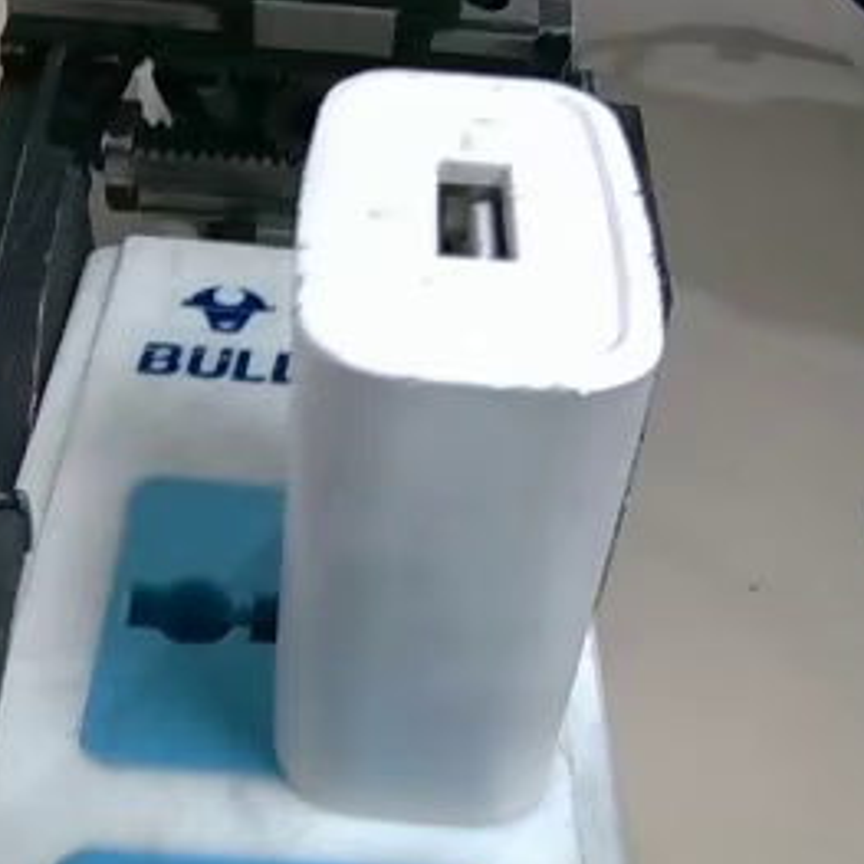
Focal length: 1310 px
Sanity check: how long is the white charger at [461, 487] really (mm)? Leave out the unit. 65
More than 14 millimeters wide: is that true of the white charger at [461, 487]? Write 1 for yes and 0 for no. 1
Along the viewing direction, how far away is the white charger at [461, 487] (mm)? Leave out the unit. 91
